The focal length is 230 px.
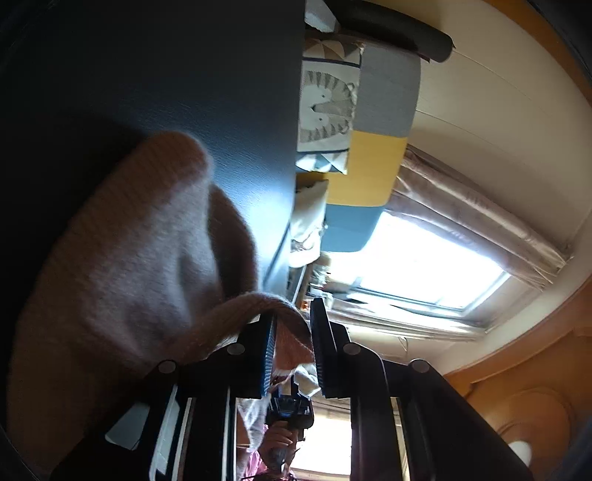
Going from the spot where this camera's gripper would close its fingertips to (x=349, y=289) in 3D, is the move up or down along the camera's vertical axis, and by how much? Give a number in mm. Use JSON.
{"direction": "down", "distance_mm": 348}

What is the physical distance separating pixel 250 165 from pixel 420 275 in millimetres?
1943

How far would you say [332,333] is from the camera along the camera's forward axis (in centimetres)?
9.0

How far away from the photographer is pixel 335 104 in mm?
618

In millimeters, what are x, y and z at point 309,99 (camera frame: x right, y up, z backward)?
(55, 453, -588)

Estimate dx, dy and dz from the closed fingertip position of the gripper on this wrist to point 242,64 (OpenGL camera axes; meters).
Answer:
(-0.038, 0.179, -0.003)

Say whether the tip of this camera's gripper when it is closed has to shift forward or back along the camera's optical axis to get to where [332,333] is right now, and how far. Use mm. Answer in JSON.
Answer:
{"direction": "back", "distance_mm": 41}

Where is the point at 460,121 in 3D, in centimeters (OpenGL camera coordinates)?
(84.9, 63.8, -77.9)

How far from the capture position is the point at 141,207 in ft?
0.198

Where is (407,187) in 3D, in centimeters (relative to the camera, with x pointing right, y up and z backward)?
(60.4, 32.1, -105.6)

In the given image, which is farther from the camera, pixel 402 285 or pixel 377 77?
pixel 402 285

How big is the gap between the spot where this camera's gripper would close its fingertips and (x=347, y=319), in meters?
2.058

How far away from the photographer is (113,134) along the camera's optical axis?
6.3 cm

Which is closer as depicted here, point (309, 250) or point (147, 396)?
point (147, 396)

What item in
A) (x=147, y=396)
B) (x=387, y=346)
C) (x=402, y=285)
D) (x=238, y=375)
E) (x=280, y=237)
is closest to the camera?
(x=147, y=396)

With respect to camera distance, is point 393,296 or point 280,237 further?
point 393,296

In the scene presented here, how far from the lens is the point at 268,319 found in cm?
10.2

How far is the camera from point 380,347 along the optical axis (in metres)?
2.616

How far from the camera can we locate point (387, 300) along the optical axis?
6.737ft

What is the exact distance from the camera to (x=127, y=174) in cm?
5.8

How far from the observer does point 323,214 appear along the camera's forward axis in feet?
3.286

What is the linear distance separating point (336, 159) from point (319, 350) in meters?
0.807

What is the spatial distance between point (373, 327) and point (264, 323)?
219.3 centimetres

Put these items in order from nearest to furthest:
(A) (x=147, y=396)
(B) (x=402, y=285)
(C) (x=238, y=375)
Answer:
(A) (x=147, y=396)
(C) (x=238, y=375)
(B) (x=402, y=285)

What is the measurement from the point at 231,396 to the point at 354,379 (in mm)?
40

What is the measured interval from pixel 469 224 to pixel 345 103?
0.995 metres

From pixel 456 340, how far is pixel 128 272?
281.1 cm
